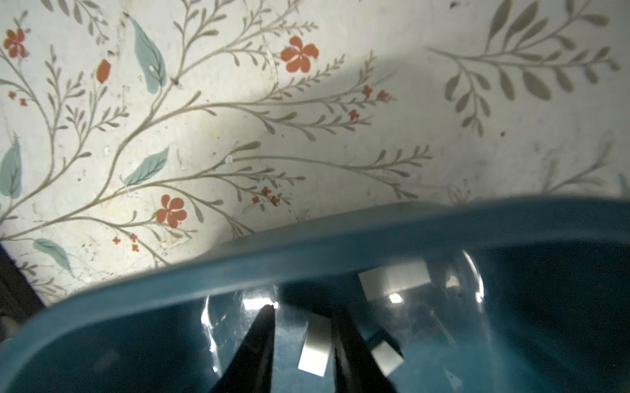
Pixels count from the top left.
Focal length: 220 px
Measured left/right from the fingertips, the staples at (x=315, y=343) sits 6 mm right.
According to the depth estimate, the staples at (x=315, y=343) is 100 mm from the camera.
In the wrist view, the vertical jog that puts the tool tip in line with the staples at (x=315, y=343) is 15 mm down.
